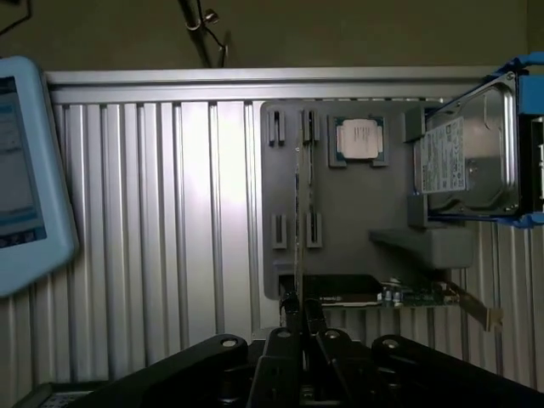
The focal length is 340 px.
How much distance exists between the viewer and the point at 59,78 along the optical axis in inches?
14.02

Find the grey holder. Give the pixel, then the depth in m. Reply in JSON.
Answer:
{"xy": [357, 213], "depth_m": 0.365}

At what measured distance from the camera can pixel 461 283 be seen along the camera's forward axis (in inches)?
14.92

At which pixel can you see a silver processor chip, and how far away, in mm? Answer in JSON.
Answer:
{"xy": [359, 138], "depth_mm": 354}

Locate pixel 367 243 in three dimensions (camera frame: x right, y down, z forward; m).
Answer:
(0.105, 0.039, 0.365)

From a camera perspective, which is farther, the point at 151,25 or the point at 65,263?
the point at 151,25

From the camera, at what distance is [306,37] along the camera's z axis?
120.3 cm

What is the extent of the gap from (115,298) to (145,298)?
0.032 meters

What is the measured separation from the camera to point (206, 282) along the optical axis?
14.38 inches

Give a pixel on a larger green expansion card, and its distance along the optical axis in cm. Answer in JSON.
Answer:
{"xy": [382, 293], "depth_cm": 30.3}

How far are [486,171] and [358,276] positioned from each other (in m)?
0.148

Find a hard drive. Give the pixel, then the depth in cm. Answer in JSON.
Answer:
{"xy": [467, 162], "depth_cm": 26.9}

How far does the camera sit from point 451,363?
8.9 centimetres

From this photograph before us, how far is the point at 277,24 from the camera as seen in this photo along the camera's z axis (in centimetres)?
119.9

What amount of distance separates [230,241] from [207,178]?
0.073m

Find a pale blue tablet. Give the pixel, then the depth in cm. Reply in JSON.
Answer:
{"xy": [21, 170], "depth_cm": 32.0}

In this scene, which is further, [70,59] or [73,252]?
[70,59]

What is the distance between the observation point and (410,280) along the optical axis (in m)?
0.353

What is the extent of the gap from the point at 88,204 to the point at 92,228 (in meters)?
0.026

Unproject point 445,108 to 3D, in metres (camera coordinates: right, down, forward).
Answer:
(0.161, -0.092, 0.307)

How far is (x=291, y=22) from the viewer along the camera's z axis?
3.945 ft

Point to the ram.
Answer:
[297, 221]

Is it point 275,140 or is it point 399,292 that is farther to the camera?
point 275,140
